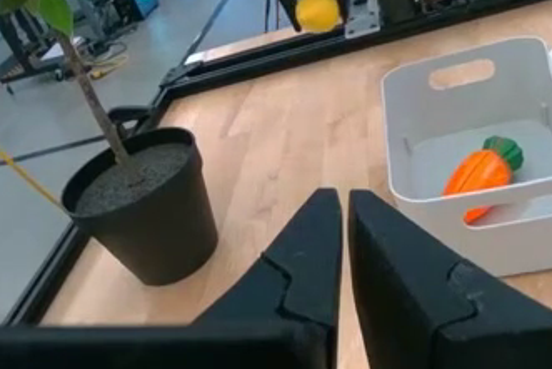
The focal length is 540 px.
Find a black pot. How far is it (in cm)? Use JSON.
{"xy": [157, 232], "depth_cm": 42.5}
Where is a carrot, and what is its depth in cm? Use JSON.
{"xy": [491, 162], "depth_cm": 40.5}
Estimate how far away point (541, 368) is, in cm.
3.9
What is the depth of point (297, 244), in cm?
7.9
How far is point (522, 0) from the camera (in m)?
0.704
